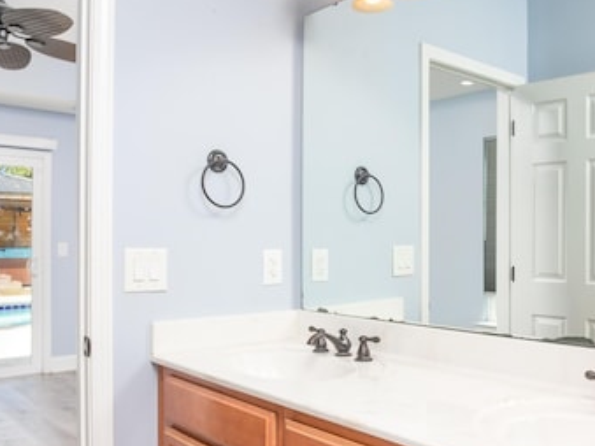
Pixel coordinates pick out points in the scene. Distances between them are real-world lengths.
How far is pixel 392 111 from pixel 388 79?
11 centimetres

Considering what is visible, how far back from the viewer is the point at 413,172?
191 centimetres

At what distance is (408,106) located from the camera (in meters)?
1.93

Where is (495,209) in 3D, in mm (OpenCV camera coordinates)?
(559, -37, 1613)

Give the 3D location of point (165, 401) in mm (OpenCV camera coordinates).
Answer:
(-383, 530, 1793)

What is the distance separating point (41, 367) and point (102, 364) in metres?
4.60

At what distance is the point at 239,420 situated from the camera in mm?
1437

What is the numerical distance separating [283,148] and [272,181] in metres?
0.13

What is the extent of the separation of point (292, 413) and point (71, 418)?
11.4 feet

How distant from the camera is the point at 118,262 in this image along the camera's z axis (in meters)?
1.79

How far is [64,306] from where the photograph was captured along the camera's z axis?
5884 mm

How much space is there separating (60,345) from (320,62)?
4745 millimetres

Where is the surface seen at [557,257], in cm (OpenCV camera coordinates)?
(65, 9, 142)

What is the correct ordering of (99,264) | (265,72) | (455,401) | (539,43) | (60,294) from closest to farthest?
1. (455,401)
2. (539,43)
3. (99,264)
4. (265,72)
5. (60,294)

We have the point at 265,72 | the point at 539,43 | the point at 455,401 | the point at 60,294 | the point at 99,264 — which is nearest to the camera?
the point at 455,401

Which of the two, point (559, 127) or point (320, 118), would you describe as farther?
point (320, 118)

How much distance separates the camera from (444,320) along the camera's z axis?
5.51 ft

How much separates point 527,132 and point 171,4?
114 cm

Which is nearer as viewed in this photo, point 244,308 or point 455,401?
point 455,401

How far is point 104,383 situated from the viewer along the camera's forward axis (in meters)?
1.75

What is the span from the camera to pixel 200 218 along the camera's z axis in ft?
6.34

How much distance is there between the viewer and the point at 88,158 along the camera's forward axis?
176 centimetres

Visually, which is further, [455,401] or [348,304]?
[348,304]
